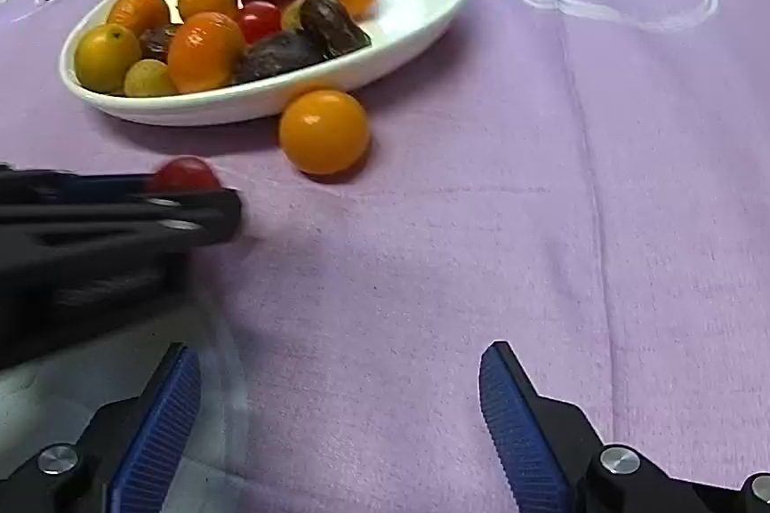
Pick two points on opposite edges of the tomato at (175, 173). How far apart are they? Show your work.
Actual size ~ 2.3 cm
Edge pixels: (154, 174), (215, 173)
Size in pixels = sqrt((215 - 154)**2 + (174 - 173)**2) = 61 px
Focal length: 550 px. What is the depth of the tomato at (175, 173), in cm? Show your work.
Distance = focal length * actual size / size in pixels = 550 * 2.3 / 61 = 20.7 cm
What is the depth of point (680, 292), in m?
0.160
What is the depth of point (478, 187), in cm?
21.3
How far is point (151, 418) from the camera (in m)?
0.089
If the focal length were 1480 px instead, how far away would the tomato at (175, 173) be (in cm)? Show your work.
Distance = focal length * actual size / size in pixels = 1480 * 2.3 / 61 = 55.8 cm
